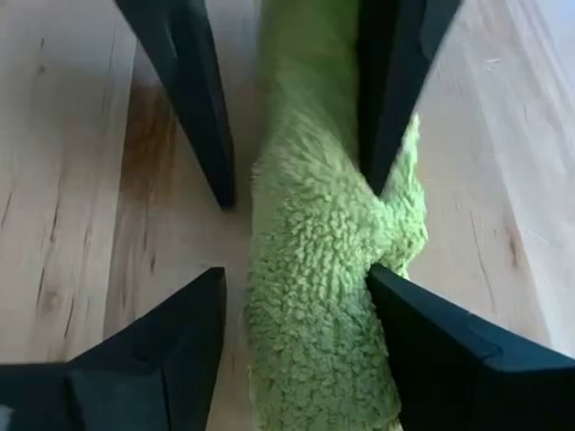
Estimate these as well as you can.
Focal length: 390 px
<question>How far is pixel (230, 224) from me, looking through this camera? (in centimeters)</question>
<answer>11.0cm from the camera.</answer>
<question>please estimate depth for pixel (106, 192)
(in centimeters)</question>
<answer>Around 10.8cm.</answer>
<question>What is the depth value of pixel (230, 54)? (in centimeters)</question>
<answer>Roughly 13.2cm from the viewpoint.</answer>
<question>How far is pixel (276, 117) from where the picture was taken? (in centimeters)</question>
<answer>Close to 9.9cm.</answer>
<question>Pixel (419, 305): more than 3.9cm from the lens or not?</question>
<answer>yes</answer>
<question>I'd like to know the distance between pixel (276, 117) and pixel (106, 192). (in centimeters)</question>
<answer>They're about 5.3cm apart.</answer>
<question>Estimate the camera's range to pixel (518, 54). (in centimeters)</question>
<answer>Roughly 15.3cm from the viewpoint.</answer>
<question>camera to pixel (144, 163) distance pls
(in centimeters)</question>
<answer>It's 11.3cm away.</answer>
